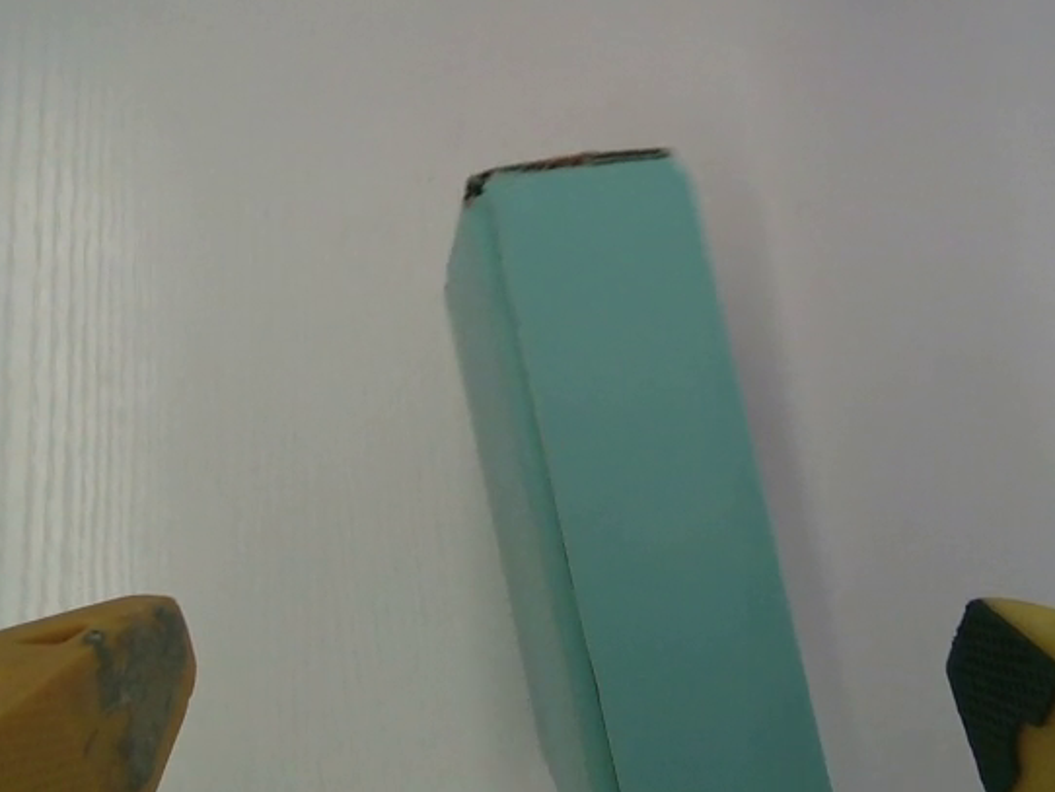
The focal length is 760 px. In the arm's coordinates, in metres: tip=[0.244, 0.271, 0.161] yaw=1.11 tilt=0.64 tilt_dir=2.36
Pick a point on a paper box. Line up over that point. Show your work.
Paper box: at (649, 495)
Going straight down, the gripper lands at: (463, 540)
Offset right in the image ≈ 0.022 m
Offset up in the image ≈ 0.016 m
Image right, in the arm's axes = (cos(yaw), sin(yaw)) = (cos(1.11), sin(1.11)) = (0.445, 0.896)
Image up, in the arm's axes = (-sin(yaw), cos(yaw)) = (-0.896, 0.445)
Move = offset right × image right + offset up × image up = 0.022 × (0.445, 0.896) + 0.016 × (-0.896, 0.445) = (-0.005, 0.027) m
Target = tip + move = (0.244, 0.271) + (-0.005, 0.027) = (0.239, 0.298) m
Distance to move = √((-0.005)² + 0.027²) = 0.027 m
Lined up before moving (within 0.02 m)? 0.027 ≥ 0.02, so no
